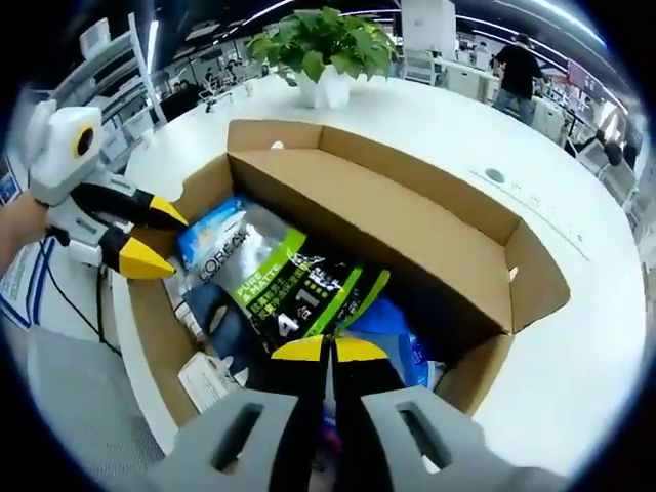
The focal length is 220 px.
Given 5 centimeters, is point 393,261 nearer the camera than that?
no
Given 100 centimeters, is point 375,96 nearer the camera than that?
yes
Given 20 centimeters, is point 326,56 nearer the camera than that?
no
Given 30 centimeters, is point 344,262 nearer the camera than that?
yes
